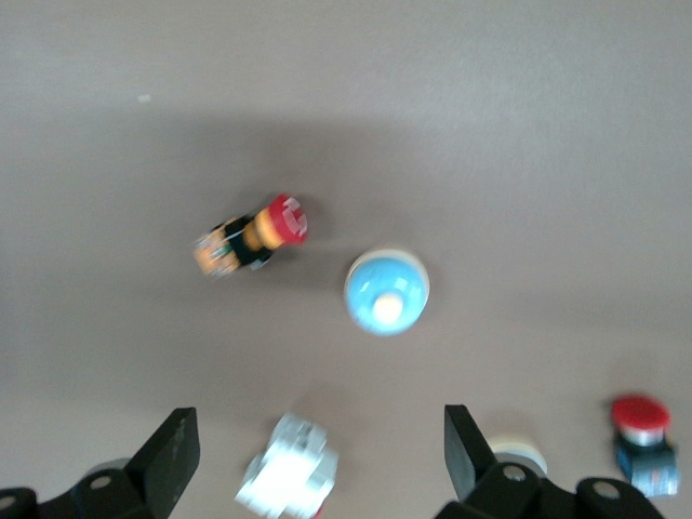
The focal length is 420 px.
the spot at column 111, row 334 depth estimate (centimeters): 36.9
closest to lens, the spot at column 585, row 461 or the red-and-blue button seen at column 643, row 433: red-and-blue button seen at column 643, row 433
the spot at column 231, row 183 depth from viewpoint (centimeters): 31.7
d(the spot at column 585, row 461, the red-and-blue button seen at column 643, row 433) (centimeters): 6.8
estimated depth of the spot at column 590, row 289 (centimeters): 31.7
the spot at column 111, row 334 to the spot at column 590, row 289 straight line (centimeters): 40.1
spatial distance the spot at column 510, row 109 to the spot at column 231, row 183 (centimeters): 20.7
